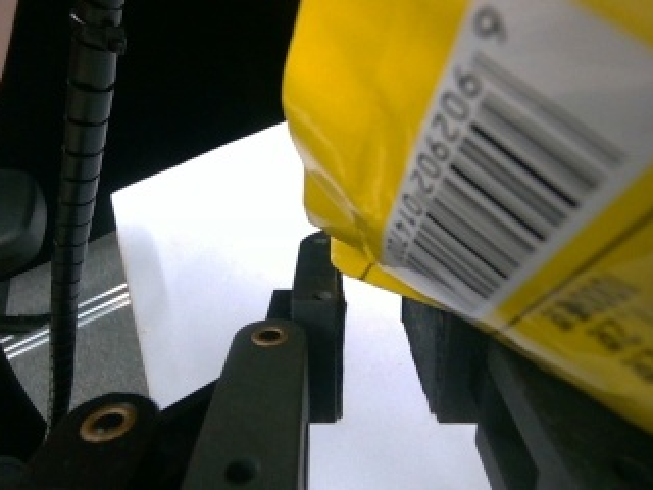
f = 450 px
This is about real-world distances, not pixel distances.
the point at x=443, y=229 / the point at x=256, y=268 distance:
225 mm.
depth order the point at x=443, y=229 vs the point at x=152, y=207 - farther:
The point at x=152, y=207.
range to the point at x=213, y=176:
362 mm.
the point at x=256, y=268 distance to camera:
286 mm.
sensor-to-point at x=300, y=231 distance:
301 mm.
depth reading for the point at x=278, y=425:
57 mm.
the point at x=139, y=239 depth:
327 mm.
